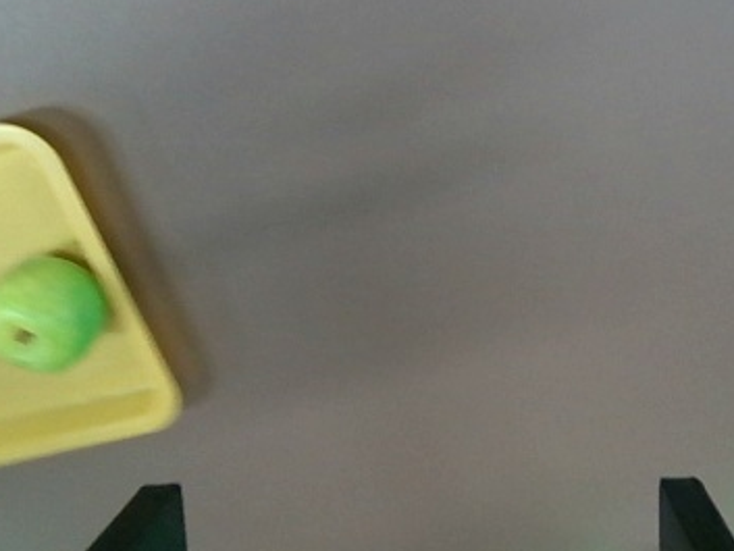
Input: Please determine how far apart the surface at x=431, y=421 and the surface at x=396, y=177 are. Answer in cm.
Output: 21.8
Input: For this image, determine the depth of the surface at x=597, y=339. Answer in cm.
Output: 61.7
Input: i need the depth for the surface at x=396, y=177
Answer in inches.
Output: 22.7
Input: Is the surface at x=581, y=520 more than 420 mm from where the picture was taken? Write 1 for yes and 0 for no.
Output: 1
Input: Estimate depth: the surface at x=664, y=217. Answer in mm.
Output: 559
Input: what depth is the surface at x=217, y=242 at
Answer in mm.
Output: 624
